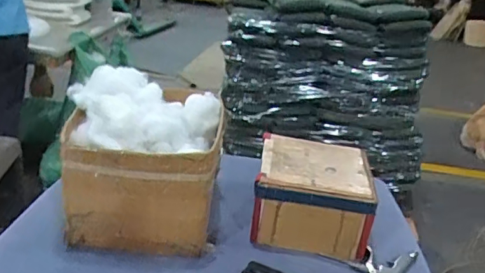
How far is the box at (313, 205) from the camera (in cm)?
95.3
